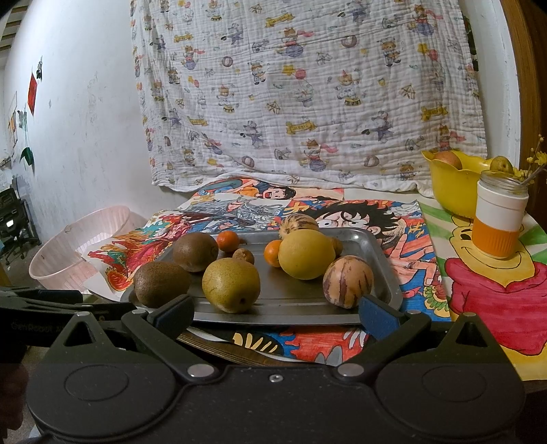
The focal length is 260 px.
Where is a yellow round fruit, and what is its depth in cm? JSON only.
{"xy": [306, 252], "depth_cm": 26.7}
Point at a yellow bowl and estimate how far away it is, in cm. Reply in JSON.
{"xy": [454, 187], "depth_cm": 34.7}
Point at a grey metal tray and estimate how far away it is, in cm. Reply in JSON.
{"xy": [287, 301], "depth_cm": 25.8}
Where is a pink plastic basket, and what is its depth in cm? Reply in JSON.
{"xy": [57, 265], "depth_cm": 86.3}
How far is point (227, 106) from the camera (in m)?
0.608
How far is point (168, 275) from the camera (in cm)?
25.3
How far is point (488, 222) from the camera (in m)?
0.254
